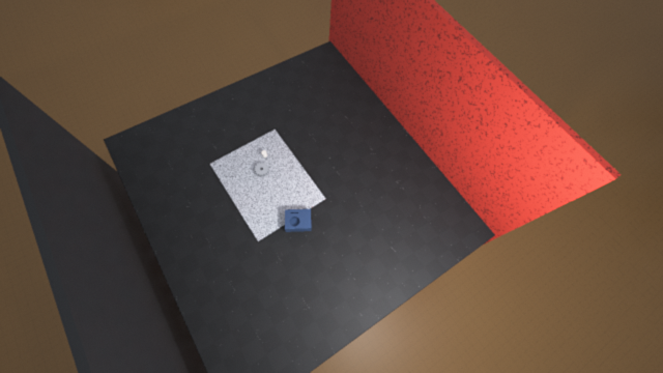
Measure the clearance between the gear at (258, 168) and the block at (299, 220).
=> 0.164m
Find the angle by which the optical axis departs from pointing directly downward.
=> 24 deg
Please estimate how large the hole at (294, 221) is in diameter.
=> 0.035m
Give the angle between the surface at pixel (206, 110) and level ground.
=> 0 deg
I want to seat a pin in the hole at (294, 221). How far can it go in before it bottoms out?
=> 0.015m
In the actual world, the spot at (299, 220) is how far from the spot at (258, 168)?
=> 0.260m
